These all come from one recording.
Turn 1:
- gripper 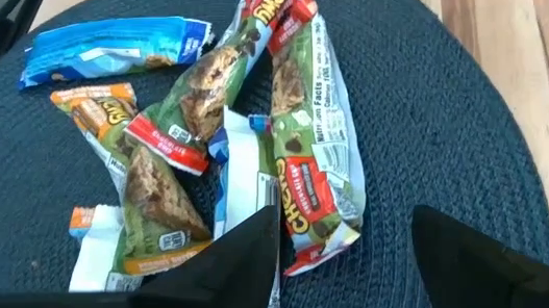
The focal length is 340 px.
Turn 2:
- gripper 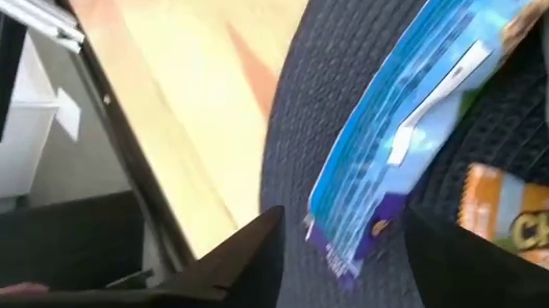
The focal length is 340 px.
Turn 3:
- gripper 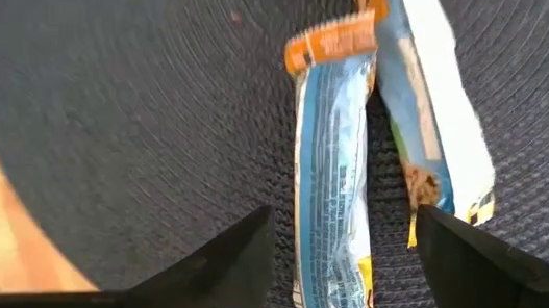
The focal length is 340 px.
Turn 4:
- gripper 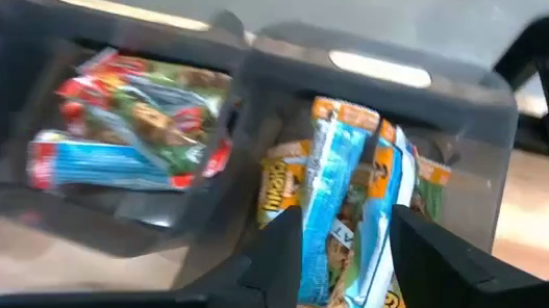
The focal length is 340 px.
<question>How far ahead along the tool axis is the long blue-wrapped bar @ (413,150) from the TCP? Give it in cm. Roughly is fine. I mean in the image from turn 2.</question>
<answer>1</answer>
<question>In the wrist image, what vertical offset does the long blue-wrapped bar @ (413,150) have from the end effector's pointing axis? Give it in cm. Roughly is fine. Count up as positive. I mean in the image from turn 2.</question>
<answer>2</answer>
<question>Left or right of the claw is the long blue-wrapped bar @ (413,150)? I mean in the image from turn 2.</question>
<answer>right</answer>
